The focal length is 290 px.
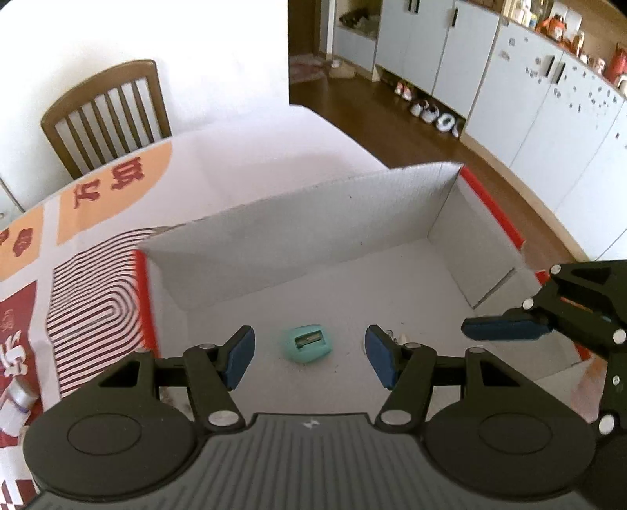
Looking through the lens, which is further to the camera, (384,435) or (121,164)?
(121,164)

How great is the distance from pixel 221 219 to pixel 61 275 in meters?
0.282

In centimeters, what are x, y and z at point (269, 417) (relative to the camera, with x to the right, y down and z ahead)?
(-0.9, 3.4, 5.7)

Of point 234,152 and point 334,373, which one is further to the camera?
point 234,152

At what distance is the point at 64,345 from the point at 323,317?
11.53 inches

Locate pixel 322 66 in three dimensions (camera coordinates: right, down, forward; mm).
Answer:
(111, -1782, 2255)

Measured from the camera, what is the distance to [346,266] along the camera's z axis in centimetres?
29.6

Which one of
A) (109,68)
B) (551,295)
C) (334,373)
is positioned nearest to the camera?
(551,295)

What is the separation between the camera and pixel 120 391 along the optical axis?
0.061 metres

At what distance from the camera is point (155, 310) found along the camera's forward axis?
0.531 ft

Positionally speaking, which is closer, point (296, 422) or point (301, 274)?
point (296, 422)

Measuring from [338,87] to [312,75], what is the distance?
282 mm

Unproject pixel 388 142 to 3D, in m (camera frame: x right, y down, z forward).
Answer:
(0.485, -0.741, 1.690)

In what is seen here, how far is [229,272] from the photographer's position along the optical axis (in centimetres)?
23.8

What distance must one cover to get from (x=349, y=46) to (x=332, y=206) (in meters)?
2.763

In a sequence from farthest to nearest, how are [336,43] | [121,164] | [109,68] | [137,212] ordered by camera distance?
[336,43]
[109,68]
[121,164]
[137,212]

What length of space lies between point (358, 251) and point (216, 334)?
15.9 cm

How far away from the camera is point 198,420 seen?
0.058m

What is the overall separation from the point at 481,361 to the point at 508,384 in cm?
1.5

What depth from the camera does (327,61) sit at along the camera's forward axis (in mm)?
2253

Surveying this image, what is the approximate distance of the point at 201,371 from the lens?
3.26 inches

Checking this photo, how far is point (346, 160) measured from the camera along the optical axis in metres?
0.393

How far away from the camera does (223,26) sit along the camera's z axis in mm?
763
